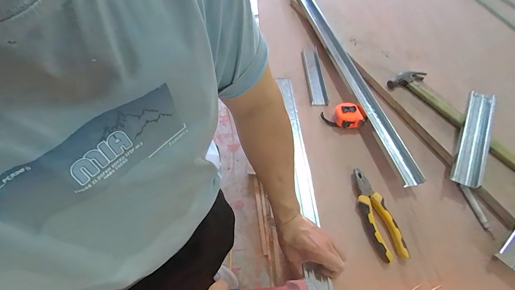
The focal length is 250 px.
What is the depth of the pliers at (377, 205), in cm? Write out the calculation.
Edge pixels: (354, 169), (393, 258)
Real size across the line of sight ~ 20.9 cm
Size in the image = sqrt((393 - 354)**2 + (258 - 169)**2) = 97 px
Distance = focal length * real size / size in the image = 250 * 20.9 / 97 = 53.9 cm
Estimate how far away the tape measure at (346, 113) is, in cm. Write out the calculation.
Edge pixels: (320, 117), (367, 117)
Real size across the line of sight ~ 12.6 cm
Size in the image = 367 - 320 = 47 px
Distance = focal length * real size / size in the image = 250 * 12.6 / 47 = 67.0 cm
